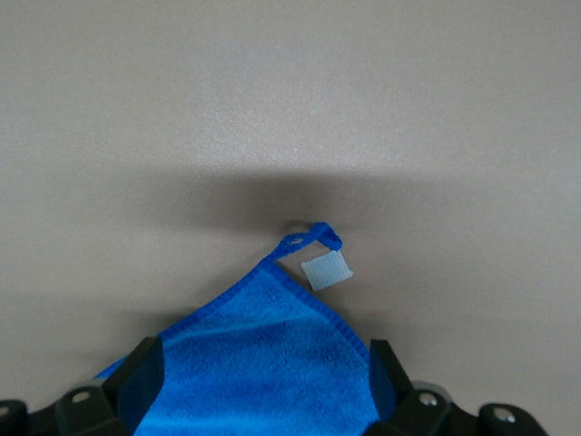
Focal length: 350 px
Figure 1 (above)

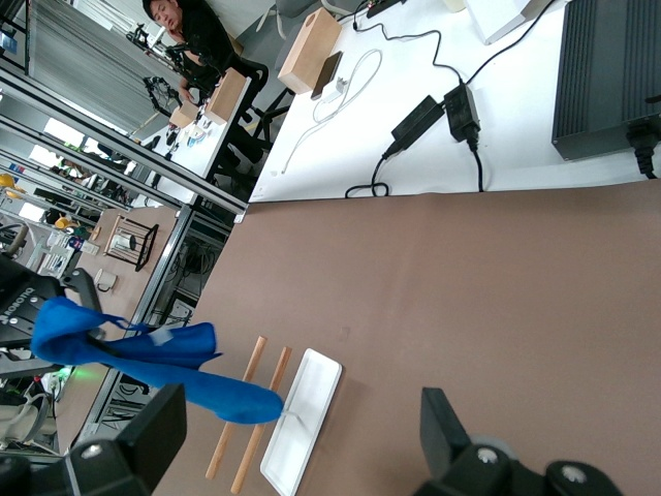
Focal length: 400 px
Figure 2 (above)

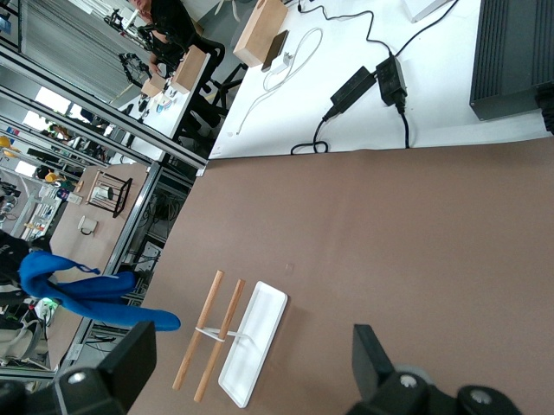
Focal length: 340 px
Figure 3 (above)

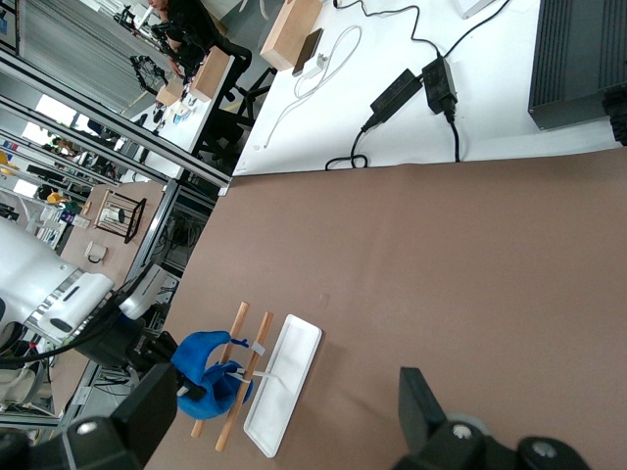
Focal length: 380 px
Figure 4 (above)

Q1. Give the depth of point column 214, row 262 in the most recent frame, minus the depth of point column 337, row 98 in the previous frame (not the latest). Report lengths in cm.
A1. 32

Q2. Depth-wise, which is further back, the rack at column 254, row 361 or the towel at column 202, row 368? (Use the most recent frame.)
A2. rack

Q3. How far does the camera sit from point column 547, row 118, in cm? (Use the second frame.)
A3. 60

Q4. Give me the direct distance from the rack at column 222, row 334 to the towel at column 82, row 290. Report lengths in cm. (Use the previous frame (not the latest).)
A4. 27

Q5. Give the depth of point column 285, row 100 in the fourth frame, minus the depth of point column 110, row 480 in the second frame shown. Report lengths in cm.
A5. 112

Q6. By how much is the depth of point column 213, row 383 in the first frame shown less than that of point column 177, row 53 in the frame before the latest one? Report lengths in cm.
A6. 193

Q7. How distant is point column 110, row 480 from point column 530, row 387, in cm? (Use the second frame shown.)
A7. 48

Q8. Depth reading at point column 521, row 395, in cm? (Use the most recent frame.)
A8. 43

